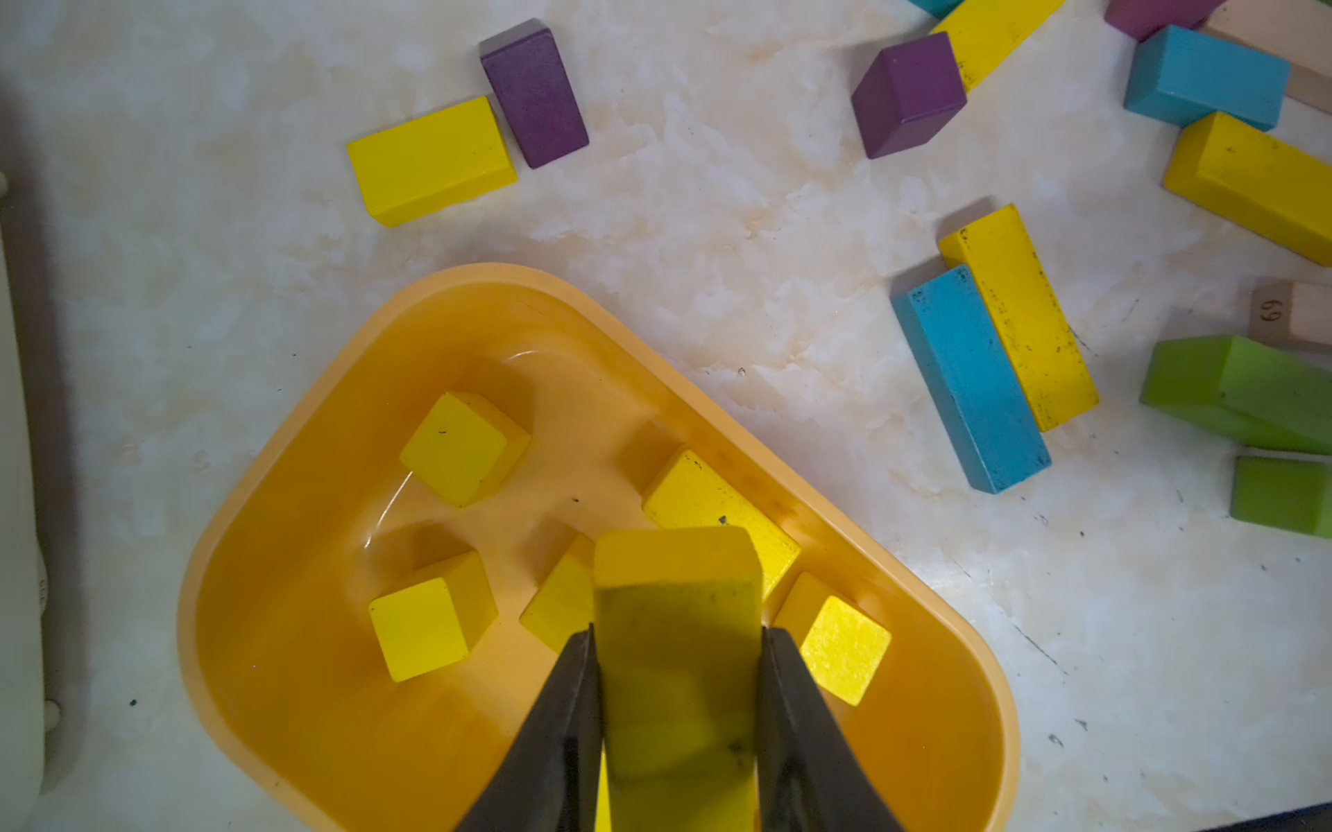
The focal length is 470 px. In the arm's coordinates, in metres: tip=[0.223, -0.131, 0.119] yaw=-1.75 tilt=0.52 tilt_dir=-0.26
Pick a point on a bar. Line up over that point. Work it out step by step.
Bar: pixel (1020, 317)
Spot straight below the gripper: (671, 661)
Offset right in the image: about 0.155 m
Offset up in the image: about 0.087 m
Image right, in the arm's axes = (cos(yaw), sin(yaw)) = (cos(-1.75), sin(-1.75)) = (-0.178, -0.984)
Image up, in the arm's axes = (-sin(yaw), cos(yaw)) = (0.984, -0.178)
Move = offset right * image right + offset up * image up = 0.155 * (-0.178, -0.984) + 0.087 * (0.984, -0.178) = (0.058, -0.168) m
Target = tip + move = (0.223, -0.131) + (0.058, -0.168) = (0.281, -0.299) m
Length of the move = sqrt(0.058^2 + (-0.168)^2) = 0.178 m
Already lined up (within 0.02 m)? 0.178 >= 0.02, so no
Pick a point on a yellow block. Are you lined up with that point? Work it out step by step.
Yellow block: pixel (678, 575)
Spot straight below the gripper: (671, 661)
Offset right in the image: about 0.001 m
Offset up in the image: about 0.022 m
Image right, in the arm's axes = (cos(yaw), sin(yaw)) = (cos(-1.75), sin(-1.75)) = (-0.178, -0.984)
Image up, in the arm's axes = (-sin(yaw), cos(yaw)) = (0.984, -0.178)
Move = offset right * image right + offset up * image up = 0.001 * (-0.178, -0.984) + 0.022 * (0.984, -0.178) = (0.021, -0.005) m
Target = tip + move = (0.223, -0.131) + (0.021, -0.005) = (0.244, -0.136) m
Length of the move = sqrt(0.021^2 + (-0.005)^2) = 0.022 m
Lined up (within 0.02 m)? 0.022 >= 0.02, so no
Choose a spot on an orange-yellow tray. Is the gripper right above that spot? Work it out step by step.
Orange-yellow tray: pixel (504, 279)
Spot straight below the gripper: (671, 661)
Offset right in the image: about -0.048 m
Offset up in the image: about 0.087 m
Image right, in the arm's axes = (cos(yaw), sin(yaw)) = (cos(-1.75), sin(-1.75)) = (-0.178, -0.984)
Image up, in the arm's axes = (-sin(yaw), cos(yaw)) = (0.984, -0.178)
Move = offset right * image right + offset up * image up = -0.048 * (-0.178, -0.984) + 0.087 * (0.984, -0.178) = (0.094, 0.032) m
Target = tip + move = (0.223, -0.131) + (0.094, 0.032) = (0.317, -0.099) m
Length of the move = sqrt(0.094^2 + 0.032^2) = 0.099 m
Lined up (within 0.02 m)? 0.099 >= 0.02, so no
